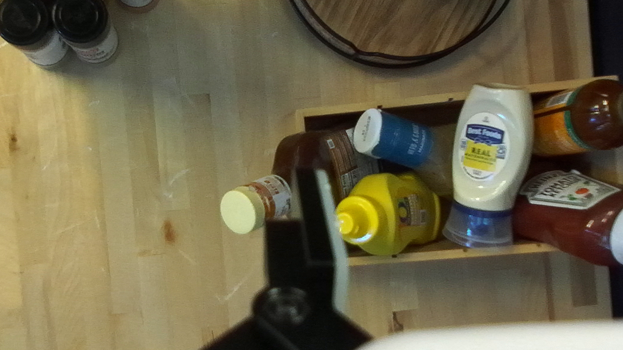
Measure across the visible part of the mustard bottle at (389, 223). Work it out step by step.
True span ≈ 7.0 cm
Opposite edges: (389, 173), (389, 254)
Apparent span = 254 - 173 = 81 px
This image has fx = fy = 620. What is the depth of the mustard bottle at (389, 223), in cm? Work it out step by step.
Distance from the camera = focal length × true span / apparent span = 620 × 7.0 / 81 = 53.6 cm
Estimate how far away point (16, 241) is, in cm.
60.3
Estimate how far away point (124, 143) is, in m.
0.614
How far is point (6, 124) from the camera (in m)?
0.602
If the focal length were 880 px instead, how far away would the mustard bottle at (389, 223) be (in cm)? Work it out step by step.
Distance from the camera = focal length × true span / apparent span = 880 × 7.0 / 81 = 76.0 cm
